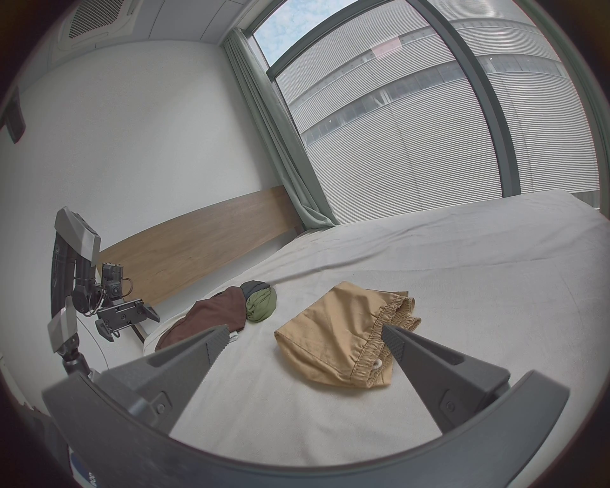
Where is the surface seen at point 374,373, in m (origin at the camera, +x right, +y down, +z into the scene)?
(0.104, 0.192, 0.194)

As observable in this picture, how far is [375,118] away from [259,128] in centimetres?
96.6

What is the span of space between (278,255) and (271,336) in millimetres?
719

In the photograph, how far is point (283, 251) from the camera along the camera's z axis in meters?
1.142

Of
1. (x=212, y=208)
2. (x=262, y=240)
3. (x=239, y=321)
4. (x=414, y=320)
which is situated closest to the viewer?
(x=414, y=320)

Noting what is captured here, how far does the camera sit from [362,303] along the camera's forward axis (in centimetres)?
30.9

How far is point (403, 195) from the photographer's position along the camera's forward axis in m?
0.991

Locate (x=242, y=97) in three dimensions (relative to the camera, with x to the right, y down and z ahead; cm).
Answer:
(-62.6, -149.2, 126.2)

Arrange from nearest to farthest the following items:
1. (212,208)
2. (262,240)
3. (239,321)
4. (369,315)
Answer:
(369,315)
(239,321)
(212,208)
(262,240)

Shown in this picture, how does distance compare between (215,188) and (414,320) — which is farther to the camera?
(215,188)

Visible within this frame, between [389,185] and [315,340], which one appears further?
[389,185]

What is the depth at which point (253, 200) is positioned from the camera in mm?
1209

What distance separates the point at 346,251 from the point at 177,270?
91.4cm

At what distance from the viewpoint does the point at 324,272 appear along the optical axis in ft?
2.023

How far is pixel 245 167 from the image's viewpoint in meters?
1.235

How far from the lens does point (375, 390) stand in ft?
0.597

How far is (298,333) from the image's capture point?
31.4cm

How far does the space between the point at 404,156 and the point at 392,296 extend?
3.369ft

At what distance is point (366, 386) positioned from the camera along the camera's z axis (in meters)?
0.181

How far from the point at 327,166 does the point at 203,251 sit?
107.6cm

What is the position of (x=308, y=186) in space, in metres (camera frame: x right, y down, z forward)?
(0.034, -0.462, 1.289)

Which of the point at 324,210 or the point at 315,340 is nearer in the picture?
the point at 315,340

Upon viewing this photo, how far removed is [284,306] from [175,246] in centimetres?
75.3
